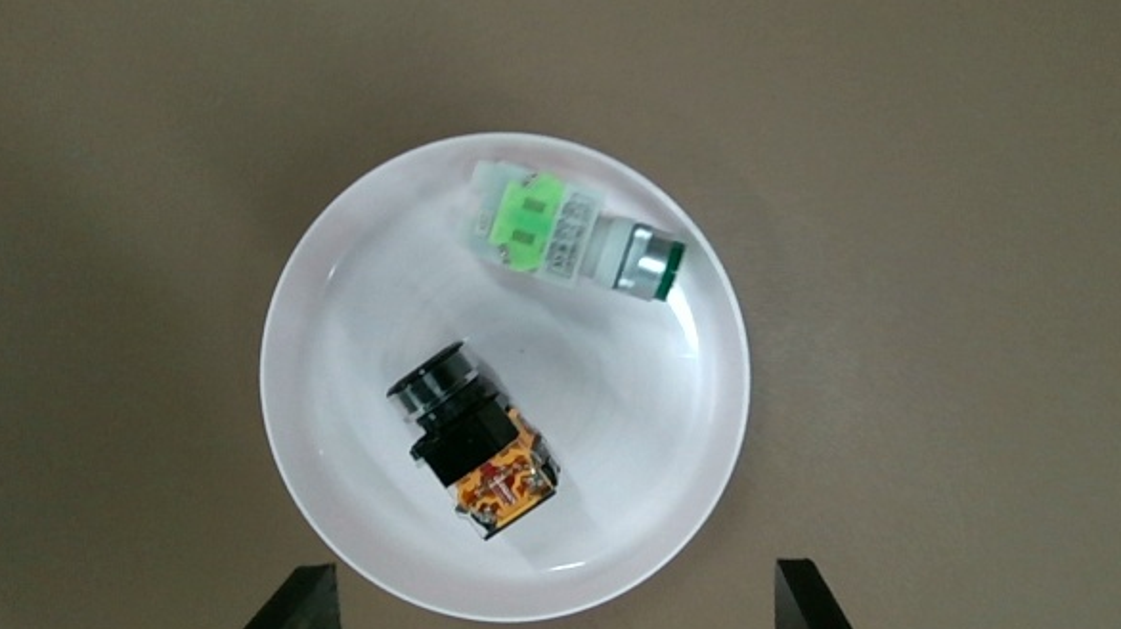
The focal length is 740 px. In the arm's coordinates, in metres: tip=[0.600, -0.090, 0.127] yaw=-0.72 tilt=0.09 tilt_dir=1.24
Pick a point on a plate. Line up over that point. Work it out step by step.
Plate: pixel (632, 387)
Where the gripper would land: (585, 443)
Error right in the image ~ 0.018 m
Error up in the image ~ 0.022 m
Image right, in the arm's axes = (cos(yaw), sin(yaw)) = (cos(-0.72), sin(-0.72)) = (0.752, -0.659)
Image up, in the arm's axes = (-sin(yaw), cos(yaw)) = (0.659, 0.752)
Move = error right * image right + error up * image up = 0.018 * (0.752, -0.659) + 0.022 * (0.659, 0.752) = (0.028, 0.005) m
Target = tip + move = (0.600, -0.090) + (0.028, 0.005) = (0.628, -0.085) m
Length of the move = sqrt(0.028**2 + 0.005**2) = 0.028 m
Lined up already (within 0.02 m)? 0.028 >= 0.02, so no
